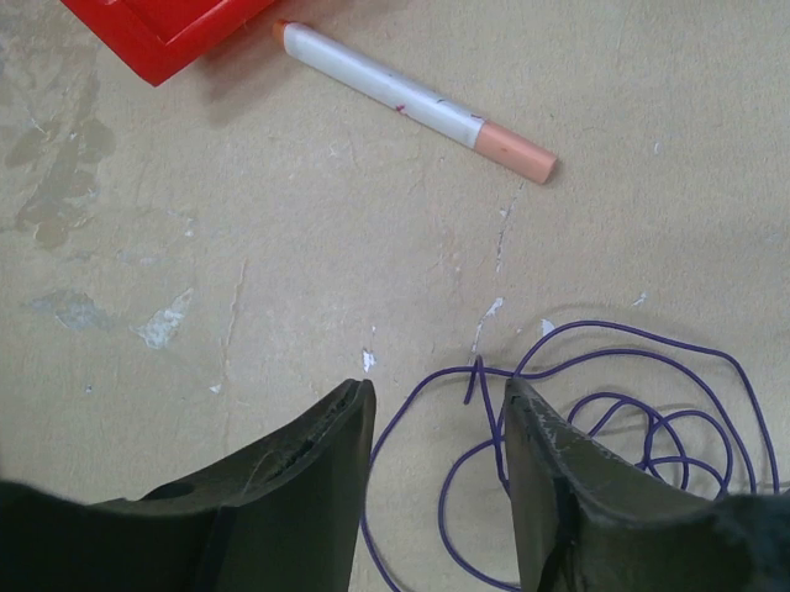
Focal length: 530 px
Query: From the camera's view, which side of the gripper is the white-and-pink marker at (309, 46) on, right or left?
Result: left
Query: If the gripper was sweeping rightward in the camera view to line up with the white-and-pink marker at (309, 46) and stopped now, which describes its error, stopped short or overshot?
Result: overshot
